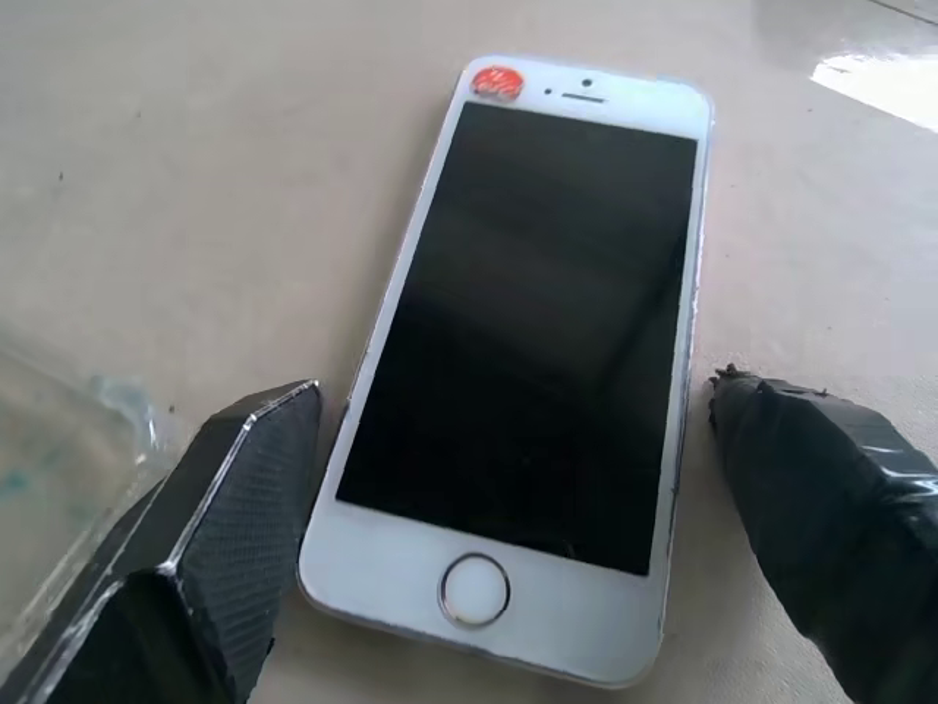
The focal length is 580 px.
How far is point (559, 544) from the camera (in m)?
0.085
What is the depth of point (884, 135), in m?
0.124
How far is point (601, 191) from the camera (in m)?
0.111
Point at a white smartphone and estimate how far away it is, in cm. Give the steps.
Position in the image: (535, 354)
Endpoints: (377, 315), (687, 398)
Apparent size = √((687 - 377)² + (398 - 315)²) = 321 px
Actual size ≈ 5.4 cm
Distance = focal length × actual size / apparent size = 580 × 5.4 / 321 = 9.8 cm
